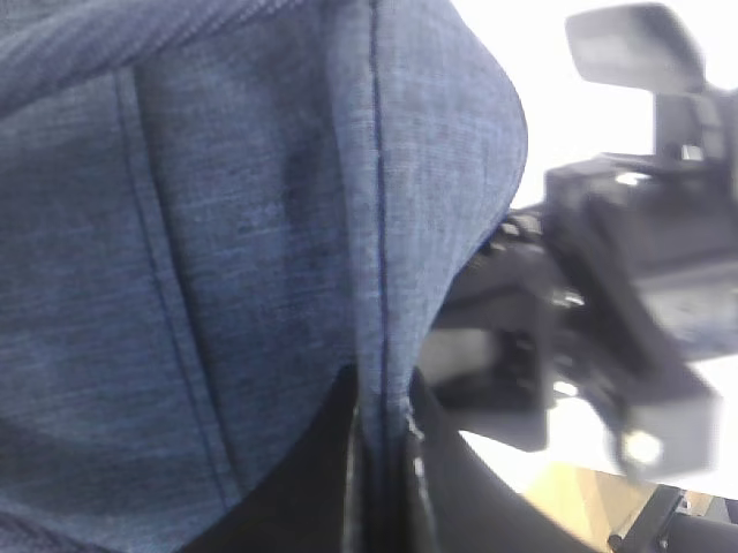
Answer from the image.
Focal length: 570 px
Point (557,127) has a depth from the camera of 21.0 inches.
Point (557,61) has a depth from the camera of 21.2 inches.
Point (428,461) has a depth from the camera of 3.2 inches.
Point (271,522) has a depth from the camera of 2.6 inches.
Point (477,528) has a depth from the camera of 2.5 inches.
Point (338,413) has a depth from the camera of 3.7 inches.
